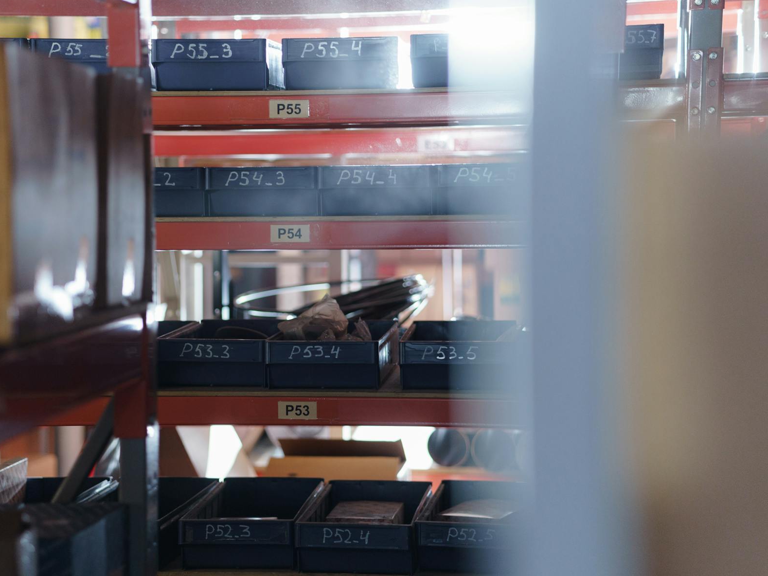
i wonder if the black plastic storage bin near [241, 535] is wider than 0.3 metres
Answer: No
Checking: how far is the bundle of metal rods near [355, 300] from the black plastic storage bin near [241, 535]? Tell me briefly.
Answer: Around 0.55 metres, point to point.
